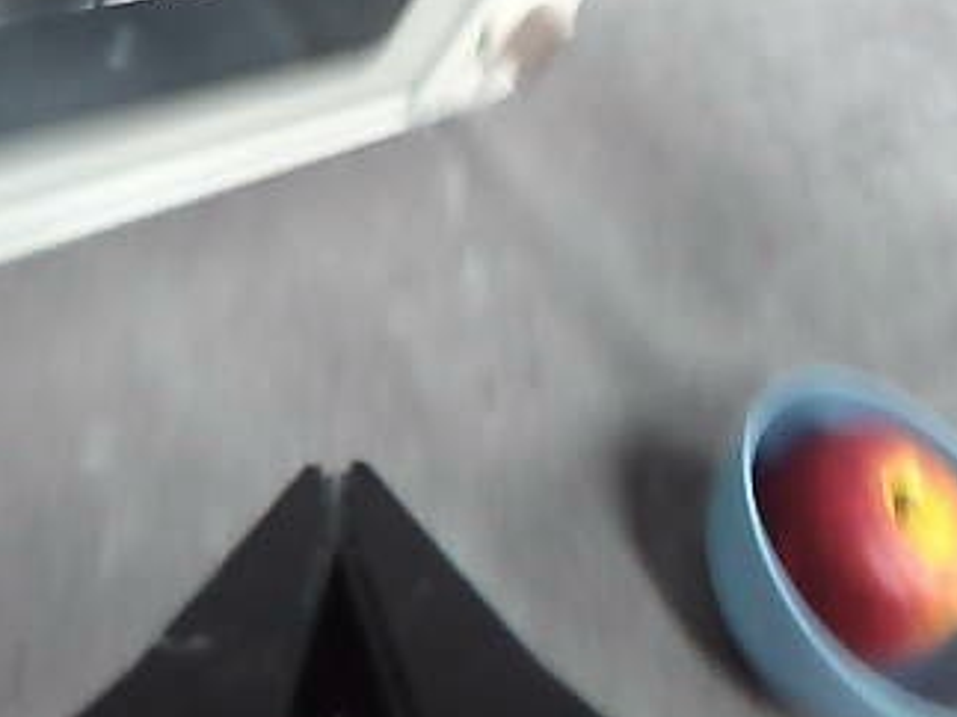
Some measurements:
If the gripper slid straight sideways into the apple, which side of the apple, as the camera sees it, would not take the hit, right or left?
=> right
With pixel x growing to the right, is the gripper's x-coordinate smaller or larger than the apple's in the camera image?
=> smaller
